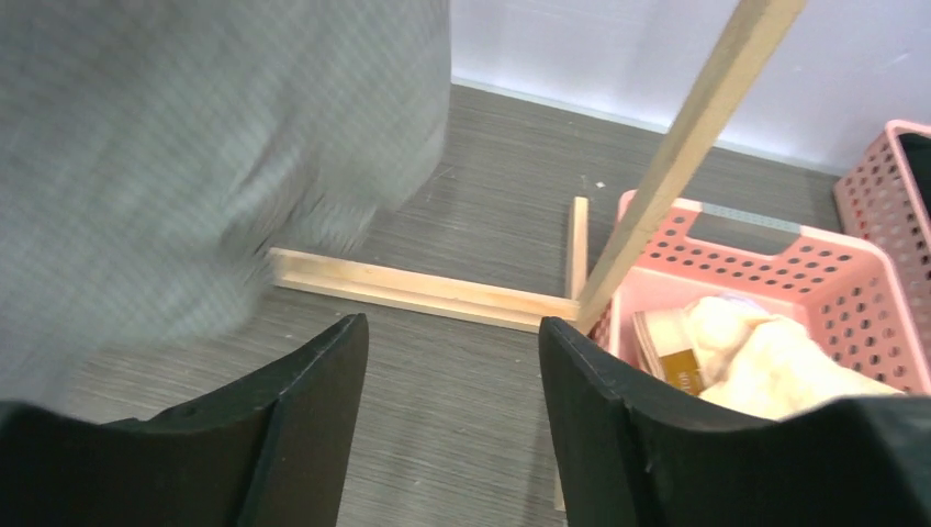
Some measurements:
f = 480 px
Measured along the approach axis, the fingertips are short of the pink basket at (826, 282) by 16.3 centimeters.
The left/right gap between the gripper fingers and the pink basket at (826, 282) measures 31.4 centimeters right.
